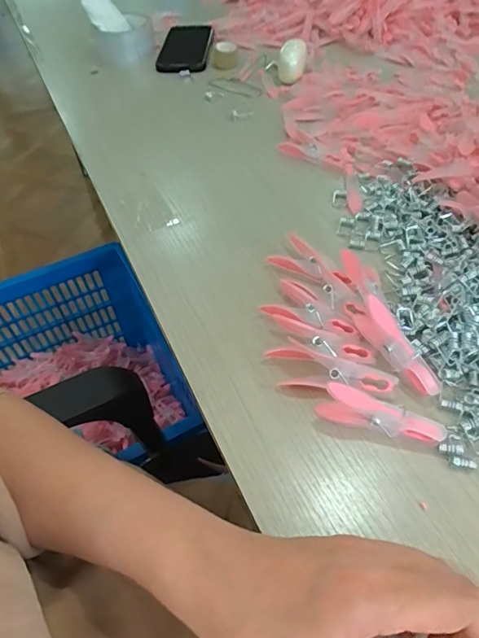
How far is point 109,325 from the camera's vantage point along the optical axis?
990 millimetres

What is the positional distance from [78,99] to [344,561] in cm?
62.8

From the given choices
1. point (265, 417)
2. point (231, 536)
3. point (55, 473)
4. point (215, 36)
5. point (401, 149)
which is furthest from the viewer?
point (215, 36)

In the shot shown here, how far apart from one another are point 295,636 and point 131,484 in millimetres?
112

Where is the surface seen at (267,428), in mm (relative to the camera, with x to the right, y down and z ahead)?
(19, 74, 306)

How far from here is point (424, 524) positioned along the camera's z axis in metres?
0.262

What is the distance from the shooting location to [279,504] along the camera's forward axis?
0.273 meters

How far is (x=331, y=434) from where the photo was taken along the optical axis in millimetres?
300

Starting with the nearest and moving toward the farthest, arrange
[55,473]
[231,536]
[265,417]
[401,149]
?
[231,536] < [55,473] < [265,417] < [401,149]

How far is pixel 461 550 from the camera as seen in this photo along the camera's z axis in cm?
25.3

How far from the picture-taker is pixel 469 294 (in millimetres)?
346

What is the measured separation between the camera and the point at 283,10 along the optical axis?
740 millimetres

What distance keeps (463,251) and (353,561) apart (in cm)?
28.8

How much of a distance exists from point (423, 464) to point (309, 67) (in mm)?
567

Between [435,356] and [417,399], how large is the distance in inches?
1.53

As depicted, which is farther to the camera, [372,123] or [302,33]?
[302,33]

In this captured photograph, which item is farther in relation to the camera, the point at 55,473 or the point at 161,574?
the point at 55,473

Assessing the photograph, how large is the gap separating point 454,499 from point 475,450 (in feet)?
0.122

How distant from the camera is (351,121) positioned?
1.760 ft

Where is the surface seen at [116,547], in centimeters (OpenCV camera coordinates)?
(-6.2, 11.5, 22.8)

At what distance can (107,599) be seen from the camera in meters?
0.290

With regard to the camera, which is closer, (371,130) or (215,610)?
(215,610)

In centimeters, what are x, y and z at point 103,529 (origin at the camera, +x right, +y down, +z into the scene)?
(-7.0, 10.8, 23.4)
